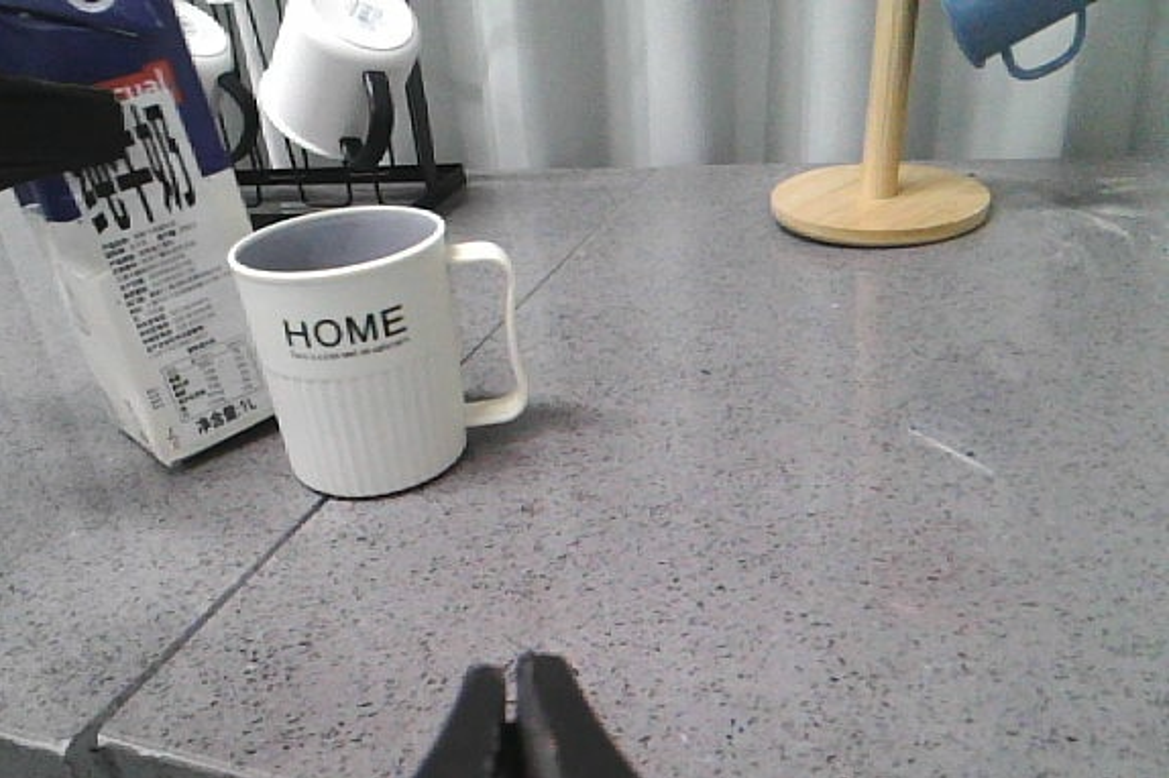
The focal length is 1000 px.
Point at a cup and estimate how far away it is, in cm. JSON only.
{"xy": [347, 300], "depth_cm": 35.2}
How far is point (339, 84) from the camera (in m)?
0.643
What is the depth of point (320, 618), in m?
0.336
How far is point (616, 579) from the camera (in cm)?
33.6
